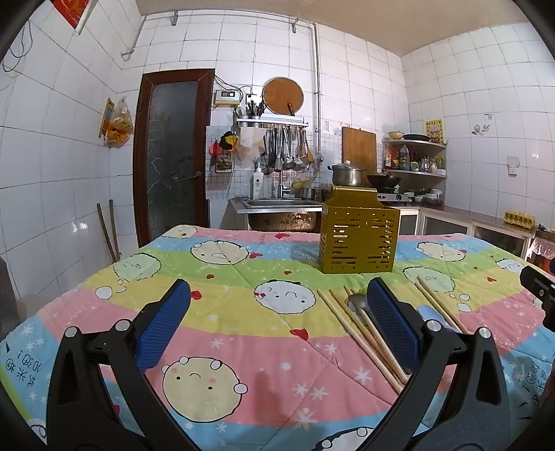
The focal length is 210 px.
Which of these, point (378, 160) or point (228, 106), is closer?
point (228, 106)

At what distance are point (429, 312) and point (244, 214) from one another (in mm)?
1040

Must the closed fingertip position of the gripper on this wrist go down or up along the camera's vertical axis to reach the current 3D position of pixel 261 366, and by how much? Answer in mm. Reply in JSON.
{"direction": "down", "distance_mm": 108}

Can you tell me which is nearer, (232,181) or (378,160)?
(232,181)

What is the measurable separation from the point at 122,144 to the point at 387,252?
1873 millimetres

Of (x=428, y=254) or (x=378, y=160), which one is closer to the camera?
(x=428, y=254)

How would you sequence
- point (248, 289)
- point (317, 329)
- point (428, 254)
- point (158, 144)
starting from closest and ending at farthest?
point (317, 329), point (248, 289), point (428, 254), point (158, 144)

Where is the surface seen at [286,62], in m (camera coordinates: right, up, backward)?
(0.081, 1.428, -1.557)

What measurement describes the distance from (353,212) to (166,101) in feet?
5.682

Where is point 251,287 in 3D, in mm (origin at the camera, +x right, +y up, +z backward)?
(-42, -108, -334)

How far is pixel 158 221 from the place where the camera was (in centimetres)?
156.1

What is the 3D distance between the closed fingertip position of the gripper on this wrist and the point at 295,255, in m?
0.339

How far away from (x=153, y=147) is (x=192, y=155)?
34.5 cm

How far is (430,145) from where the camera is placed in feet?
5.543

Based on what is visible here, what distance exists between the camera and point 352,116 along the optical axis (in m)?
1.838

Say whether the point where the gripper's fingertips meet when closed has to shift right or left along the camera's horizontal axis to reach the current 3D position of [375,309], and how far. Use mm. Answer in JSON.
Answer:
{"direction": "right", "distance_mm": 49}

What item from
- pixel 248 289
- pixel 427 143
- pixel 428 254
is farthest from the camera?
pixel 427 143

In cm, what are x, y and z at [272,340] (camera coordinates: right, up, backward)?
(-0.6, -13.5, -21.5)

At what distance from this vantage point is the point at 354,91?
70.60 inches

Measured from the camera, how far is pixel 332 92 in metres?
1.730

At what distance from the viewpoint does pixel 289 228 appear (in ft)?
4.333

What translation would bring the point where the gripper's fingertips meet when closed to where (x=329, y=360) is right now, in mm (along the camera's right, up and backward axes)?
(53, -109, -51)

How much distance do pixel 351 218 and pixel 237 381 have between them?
31.7 centimetres

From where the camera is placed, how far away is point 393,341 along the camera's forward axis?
0.071 m

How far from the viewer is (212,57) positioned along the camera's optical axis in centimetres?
137.7

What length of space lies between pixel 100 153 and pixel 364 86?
256.0 cm

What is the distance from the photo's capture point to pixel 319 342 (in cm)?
21.0
